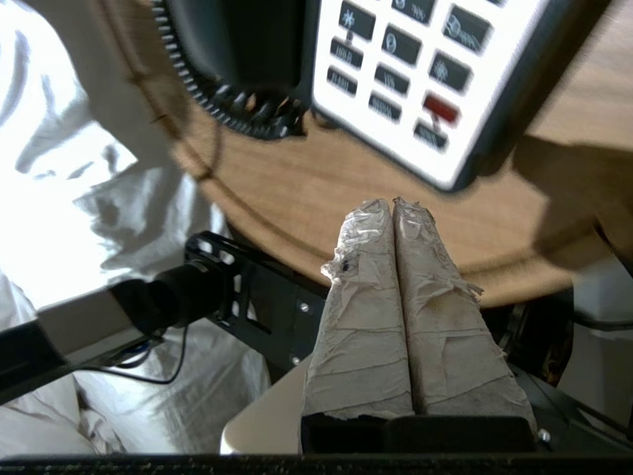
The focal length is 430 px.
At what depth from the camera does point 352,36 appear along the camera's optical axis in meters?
0.155

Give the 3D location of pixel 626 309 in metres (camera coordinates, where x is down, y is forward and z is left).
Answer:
(0.092, 0.502, -0.396)

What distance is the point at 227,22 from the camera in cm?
15.6

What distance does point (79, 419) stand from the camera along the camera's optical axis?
4.184 feet

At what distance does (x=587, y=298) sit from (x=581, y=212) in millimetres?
441

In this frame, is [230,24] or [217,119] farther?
[217,119]

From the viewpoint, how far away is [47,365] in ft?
1.440

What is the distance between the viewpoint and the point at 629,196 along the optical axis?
152 millimetres

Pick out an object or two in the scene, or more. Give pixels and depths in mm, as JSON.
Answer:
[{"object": "white keypad", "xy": [411, 66], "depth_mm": 145}]

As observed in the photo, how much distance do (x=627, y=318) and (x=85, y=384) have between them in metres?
1.271

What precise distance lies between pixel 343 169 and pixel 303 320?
37.6cm

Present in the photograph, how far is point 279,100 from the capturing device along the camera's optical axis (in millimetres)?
201

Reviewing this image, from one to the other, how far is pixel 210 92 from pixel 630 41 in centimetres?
21.9

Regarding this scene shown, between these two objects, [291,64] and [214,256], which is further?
[214,256]

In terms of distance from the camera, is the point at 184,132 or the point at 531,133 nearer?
the point at 531,133

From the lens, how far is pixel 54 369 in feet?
1.454

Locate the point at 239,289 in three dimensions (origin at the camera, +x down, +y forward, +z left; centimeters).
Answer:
(8.0, 66.1, 11.5)

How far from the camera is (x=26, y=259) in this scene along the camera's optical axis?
927 mm
